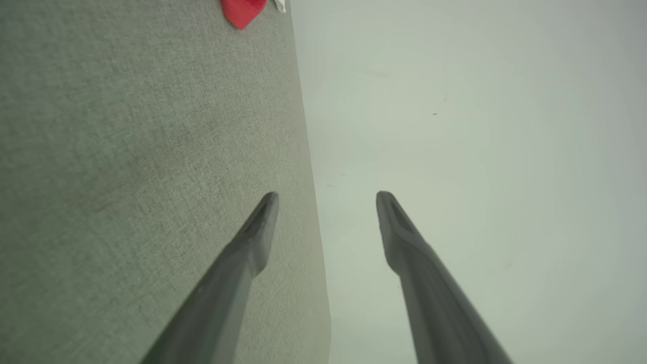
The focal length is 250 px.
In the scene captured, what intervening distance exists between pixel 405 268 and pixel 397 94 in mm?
496

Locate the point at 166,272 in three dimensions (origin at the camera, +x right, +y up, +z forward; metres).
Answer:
(-0.088, -0.045, 0.134)

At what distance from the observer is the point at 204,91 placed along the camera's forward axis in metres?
0.159

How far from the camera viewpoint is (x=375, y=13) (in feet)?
1.517

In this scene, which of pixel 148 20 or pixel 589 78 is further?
pixel 589 78

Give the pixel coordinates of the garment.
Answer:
(242, 10)

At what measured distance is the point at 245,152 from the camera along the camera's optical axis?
210mm

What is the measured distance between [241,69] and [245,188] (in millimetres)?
101

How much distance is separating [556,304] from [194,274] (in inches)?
33.66

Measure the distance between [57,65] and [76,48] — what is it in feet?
0.037

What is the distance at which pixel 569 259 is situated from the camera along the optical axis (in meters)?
0.553

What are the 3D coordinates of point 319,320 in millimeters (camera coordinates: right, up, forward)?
(-8, -287, 546)

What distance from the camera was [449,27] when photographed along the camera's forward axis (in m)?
0.444

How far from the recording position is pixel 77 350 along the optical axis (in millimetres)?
94

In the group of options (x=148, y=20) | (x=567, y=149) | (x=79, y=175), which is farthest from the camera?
(x=567, y=149)

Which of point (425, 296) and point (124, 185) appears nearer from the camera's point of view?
point (425, 296)

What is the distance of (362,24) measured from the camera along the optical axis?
1.552 feet

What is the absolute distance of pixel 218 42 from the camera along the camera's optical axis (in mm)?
172
